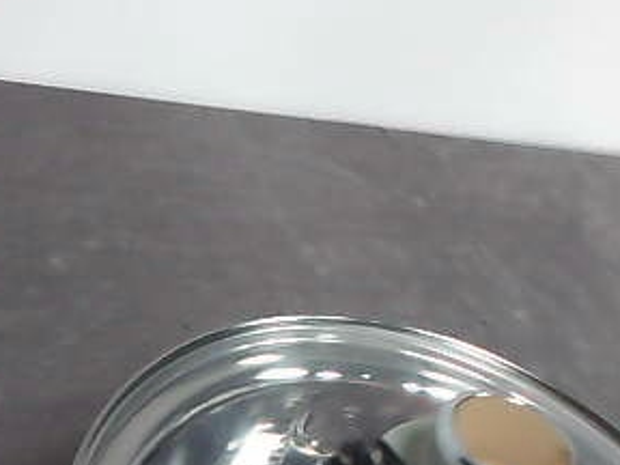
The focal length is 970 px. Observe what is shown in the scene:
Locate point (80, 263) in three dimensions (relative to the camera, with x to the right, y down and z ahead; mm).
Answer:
(-139, 19, 605)

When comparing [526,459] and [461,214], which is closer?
[526,459]

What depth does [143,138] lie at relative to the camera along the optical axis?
75.8 centimetres

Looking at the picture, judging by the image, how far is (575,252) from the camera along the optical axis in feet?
2.723

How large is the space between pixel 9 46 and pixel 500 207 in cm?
42.1

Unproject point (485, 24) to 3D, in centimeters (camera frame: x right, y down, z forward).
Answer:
(15.9, -18.9, 88.9)

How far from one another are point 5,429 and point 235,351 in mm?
176

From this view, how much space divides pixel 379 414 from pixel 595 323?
398 mm

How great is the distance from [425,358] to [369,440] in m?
0.041

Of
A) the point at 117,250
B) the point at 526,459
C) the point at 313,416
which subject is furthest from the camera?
the point at 117,250

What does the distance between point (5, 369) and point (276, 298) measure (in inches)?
7.35

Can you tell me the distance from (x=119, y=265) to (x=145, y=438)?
0.300 m

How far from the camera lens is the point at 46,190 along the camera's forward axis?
660mm

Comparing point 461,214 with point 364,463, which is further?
point 461,214

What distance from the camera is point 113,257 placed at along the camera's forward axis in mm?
620

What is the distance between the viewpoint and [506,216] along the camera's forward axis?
0.847 meters

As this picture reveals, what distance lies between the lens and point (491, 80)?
93.4 centimetres

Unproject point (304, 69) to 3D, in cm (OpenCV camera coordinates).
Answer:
(-0.4, -14.0, 85.4)

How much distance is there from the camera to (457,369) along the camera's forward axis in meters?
0.402

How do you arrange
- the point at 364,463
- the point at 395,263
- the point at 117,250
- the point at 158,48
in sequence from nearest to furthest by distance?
the point at 364,463, the point at 117,250, the point at 395,263, the point at 158,48

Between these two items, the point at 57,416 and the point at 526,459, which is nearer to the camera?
the point at 526,459

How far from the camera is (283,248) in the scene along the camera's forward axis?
0.691m

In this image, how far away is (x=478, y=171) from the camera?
2.980 feet
